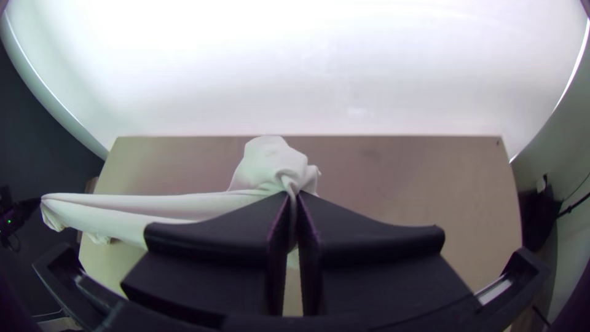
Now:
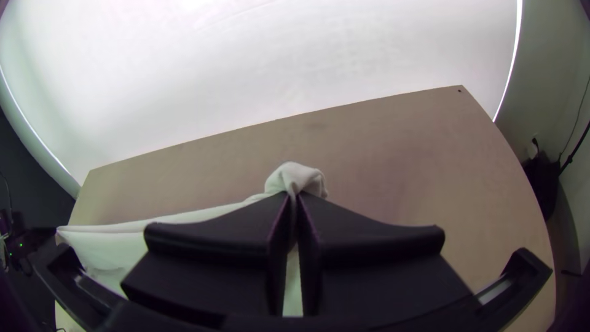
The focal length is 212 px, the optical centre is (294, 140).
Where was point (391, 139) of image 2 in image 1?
[430, 182]
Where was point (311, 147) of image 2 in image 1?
[363, 175]
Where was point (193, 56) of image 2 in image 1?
[253, 58]
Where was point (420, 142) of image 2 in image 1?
[452, 190]
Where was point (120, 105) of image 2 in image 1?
[158, 89]
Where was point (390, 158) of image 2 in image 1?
[425, 201]
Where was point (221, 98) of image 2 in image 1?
[277, 102]
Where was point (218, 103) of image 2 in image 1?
[273, 106]
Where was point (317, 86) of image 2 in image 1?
[375, 109]
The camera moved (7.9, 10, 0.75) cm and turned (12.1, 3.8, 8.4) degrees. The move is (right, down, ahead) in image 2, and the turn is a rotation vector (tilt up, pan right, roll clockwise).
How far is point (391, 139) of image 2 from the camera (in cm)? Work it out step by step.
In image 1: (430, 182)
Lens distortion: too large to triangulate
Depth by eye ≈ 28.2 cm
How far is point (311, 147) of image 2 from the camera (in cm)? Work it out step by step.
In image 1: (363, 175)
Lens distortion: small
With the camera's turn undone = (363, 175) rotated by (-12.1, -3.8, -8.4) degrees = (359, 212)
Shift in y = 212 - 147 = 65 px
Pixels from centre = 212 - 140 = 72 px
Depth = (focal length * move down - pixels from centre * move ahead) / shift = (212 * 10 - 72 * 0.75) / 65 = (2120 - 54) / 65 = 2066 / 65 = 31.8 cm
